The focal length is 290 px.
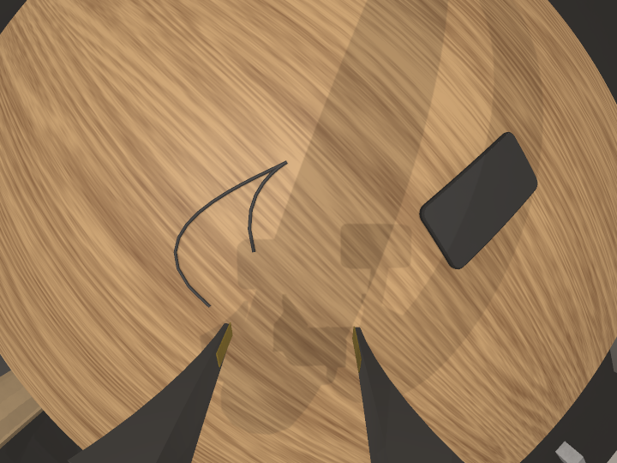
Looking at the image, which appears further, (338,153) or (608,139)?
(608,139)

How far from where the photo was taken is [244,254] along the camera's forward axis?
242 millimetres

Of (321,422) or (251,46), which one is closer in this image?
(251,46)

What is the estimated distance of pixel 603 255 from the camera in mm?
274

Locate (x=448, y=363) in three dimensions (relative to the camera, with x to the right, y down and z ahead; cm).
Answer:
(15.0, 14.1, 26.2)

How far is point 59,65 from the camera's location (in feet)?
0.70

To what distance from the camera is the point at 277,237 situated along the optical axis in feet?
0.80

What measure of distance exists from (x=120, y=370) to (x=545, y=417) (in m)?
0.61

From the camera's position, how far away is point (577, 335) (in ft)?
0.92

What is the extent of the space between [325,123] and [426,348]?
0.779 feet

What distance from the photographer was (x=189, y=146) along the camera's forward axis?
233 mm

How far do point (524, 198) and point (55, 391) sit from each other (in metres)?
0.62

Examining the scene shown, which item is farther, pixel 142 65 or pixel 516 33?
pixel 516 33

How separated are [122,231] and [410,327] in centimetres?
28.9

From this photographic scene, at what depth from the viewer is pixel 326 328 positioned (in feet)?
0.82

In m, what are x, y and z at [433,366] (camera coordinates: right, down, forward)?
(0.131, 0.141, 0.261)

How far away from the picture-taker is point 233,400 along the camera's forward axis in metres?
0.25
